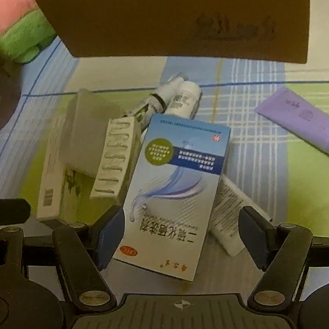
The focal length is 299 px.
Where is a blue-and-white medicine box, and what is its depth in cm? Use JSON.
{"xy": [177, 183], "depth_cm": 21.4}
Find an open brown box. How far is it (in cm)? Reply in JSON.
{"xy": [183, 23], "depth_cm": 31.4}
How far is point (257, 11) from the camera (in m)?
0.270
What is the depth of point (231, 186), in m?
0.253
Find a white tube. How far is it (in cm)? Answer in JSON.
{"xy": [230, 216], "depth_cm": 24.1}
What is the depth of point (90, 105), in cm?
30.0
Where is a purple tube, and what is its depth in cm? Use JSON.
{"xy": [309, 124], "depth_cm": 25.0}
